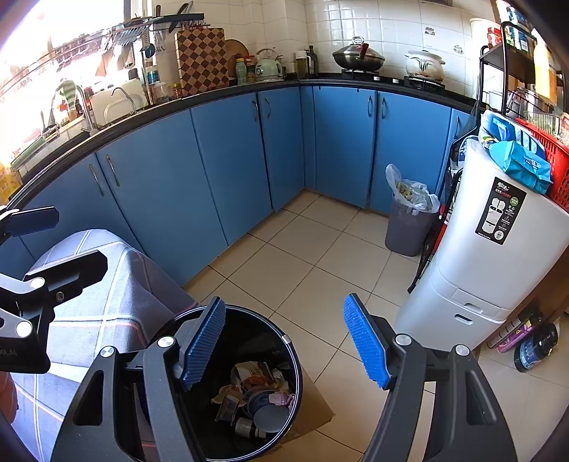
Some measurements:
### Give me the range from the camera to the trash at (256, 394).
approximately 345 millimeters

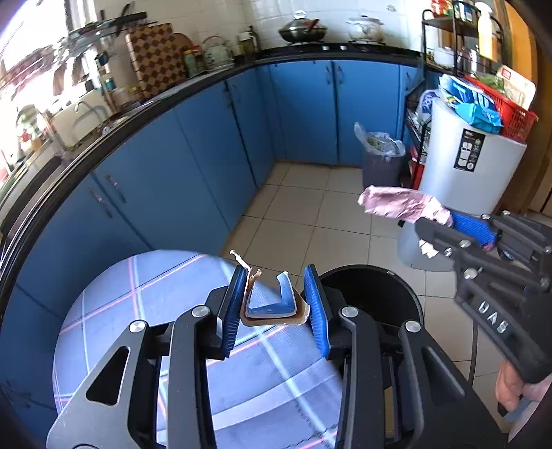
### Give me the range from the camera to the black trash bin at (376, 289).
approximately 358 millimeters

